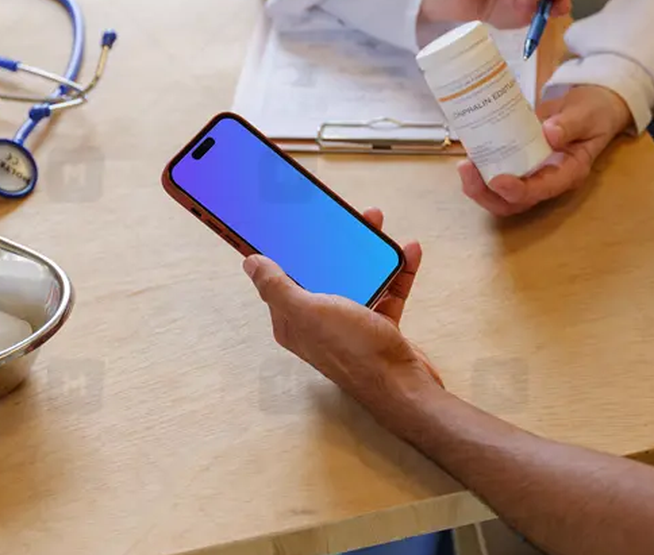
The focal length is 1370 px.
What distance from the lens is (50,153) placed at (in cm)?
103

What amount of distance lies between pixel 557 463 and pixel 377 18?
0.47 m

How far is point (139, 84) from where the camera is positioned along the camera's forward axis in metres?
1.09

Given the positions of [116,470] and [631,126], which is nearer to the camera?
[116,470]

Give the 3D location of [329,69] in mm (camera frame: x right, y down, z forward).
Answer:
(2, -169, 1107)

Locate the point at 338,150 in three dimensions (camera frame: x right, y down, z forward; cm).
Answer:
(1, -9, 102)

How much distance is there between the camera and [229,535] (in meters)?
0.77

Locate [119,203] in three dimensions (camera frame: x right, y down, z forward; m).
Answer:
(-0.15, -0.05, 0.99)

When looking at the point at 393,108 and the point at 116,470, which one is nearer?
the point at 116,470

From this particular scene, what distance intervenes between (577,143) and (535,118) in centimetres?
6

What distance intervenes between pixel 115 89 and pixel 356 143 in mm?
205

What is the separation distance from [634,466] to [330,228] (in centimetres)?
24

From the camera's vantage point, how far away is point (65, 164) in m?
1.02

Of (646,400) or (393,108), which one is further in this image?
(393,108)

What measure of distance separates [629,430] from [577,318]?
3.8 inches

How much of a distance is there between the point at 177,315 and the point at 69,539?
18 centimetres

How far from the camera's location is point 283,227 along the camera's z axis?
2.88 feet

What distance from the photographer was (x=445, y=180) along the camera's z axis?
991 mm

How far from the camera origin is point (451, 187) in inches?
38.7

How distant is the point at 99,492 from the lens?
0.80 metres

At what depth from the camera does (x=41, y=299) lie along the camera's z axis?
0.88 m
